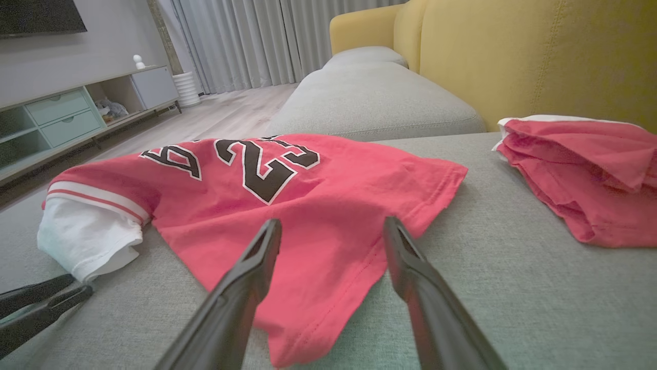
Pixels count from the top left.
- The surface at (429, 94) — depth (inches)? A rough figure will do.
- I'd estimate 27 in.
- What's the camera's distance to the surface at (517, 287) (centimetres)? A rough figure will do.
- 16 cm.
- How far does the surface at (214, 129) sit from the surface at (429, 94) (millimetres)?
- 1821 mm or so.
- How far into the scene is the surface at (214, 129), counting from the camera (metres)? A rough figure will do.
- It's about 2.02 m away.
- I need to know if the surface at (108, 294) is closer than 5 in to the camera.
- nope
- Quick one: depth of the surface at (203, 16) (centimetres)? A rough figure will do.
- Somewhere near 315 cm.
